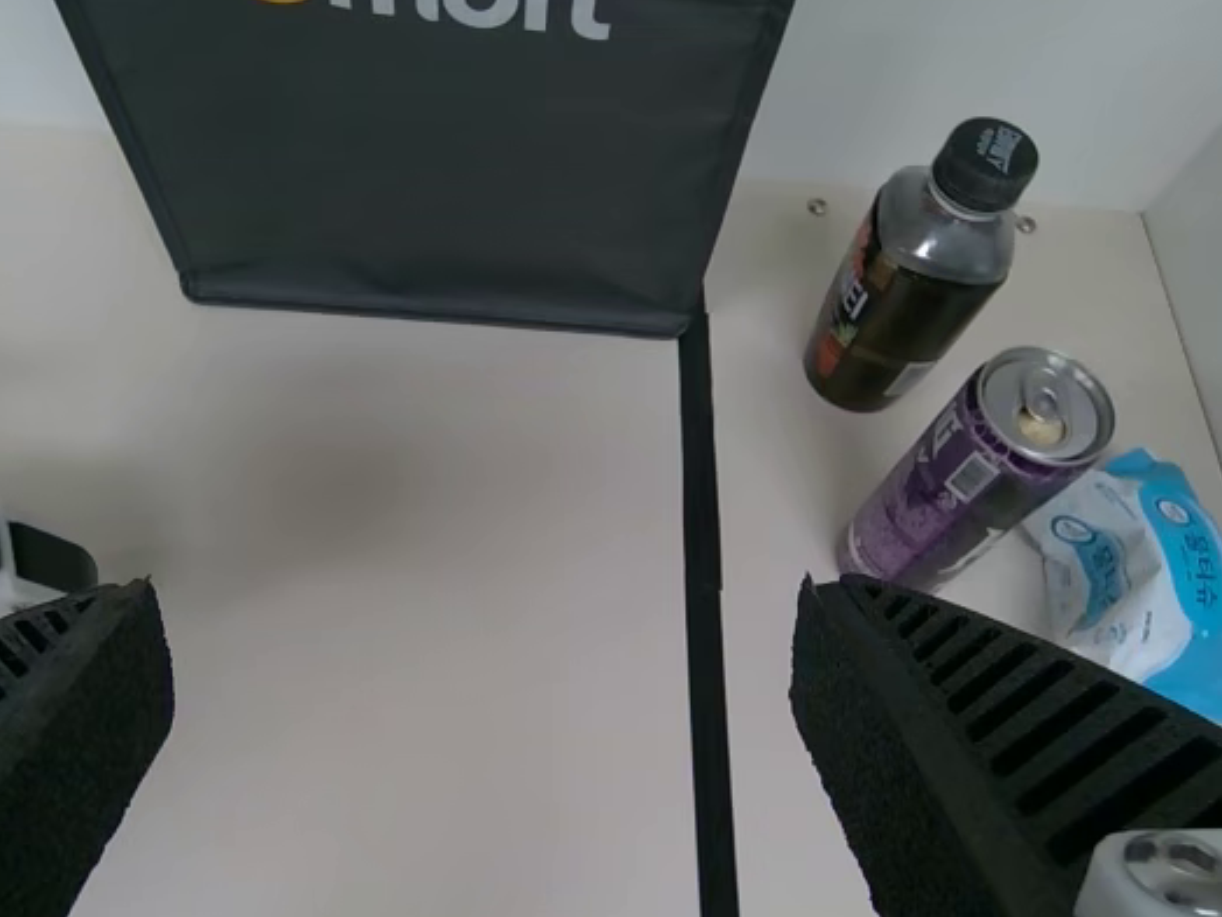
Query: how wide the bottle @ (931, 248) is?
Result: 70 millimetres
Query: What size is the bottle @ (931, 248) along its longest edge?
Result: 162 millimetres
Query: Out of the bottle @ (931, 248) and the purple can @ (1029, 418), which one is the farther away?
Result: The bottle
